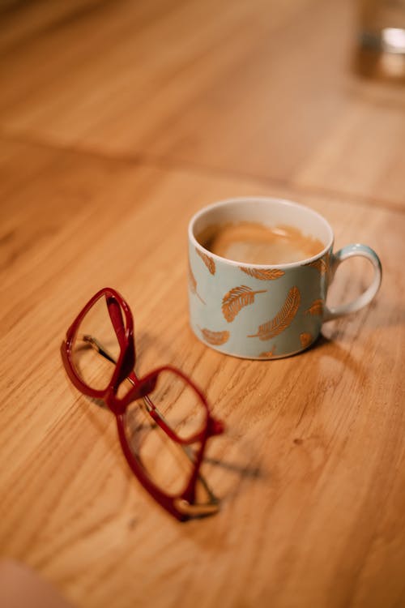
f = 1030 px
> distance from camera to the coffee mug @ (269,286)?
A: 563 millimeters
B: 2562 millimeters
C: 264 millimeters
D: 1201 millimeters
A
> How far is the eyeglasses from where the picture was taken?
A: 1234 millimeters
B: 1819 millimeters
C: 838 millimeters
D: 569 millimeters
D
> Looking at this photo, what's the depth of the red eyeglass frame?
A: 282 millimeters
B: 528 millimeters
B
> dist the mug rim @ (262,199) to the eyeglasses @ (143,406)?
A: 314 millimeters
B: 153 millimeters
B
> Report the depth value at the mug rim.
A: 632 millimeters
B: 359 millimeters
A
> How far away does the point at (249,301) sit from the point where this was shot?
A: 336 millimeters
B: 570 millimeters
B
